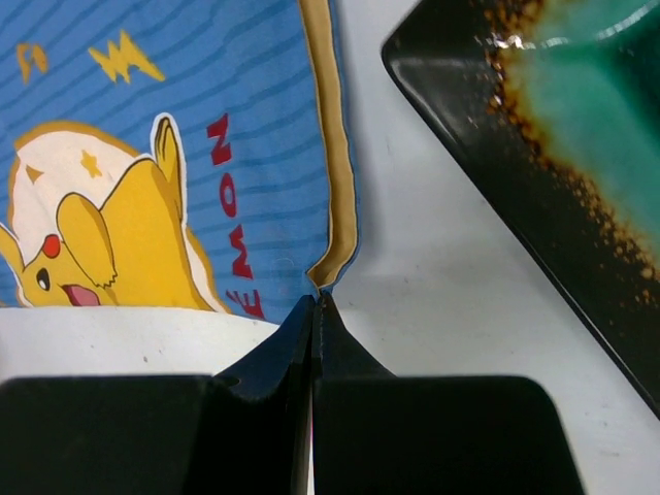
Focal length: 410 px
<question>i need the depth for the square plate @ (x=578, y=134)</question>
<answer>4.2 inches</answer>
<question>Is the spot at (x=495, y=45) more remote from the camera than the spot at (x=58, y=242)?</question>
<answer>No</answer>
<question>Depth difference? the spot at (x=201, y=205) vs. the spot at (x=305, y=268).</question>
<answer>1.0 inches</answer>
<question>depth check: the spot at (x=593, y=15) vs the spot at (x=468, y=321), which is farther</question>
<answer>The spot at (x=468, y=321)</answer>
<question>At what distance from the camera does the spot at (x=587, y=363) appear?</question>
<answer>5.7 inches</answer>
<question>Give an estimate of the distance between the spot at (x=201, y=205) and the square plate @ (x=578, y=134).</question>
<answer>6.1 inches</answer>
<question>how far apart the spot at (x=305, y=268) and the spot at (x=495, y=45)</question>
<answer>4.1 inches</answer>
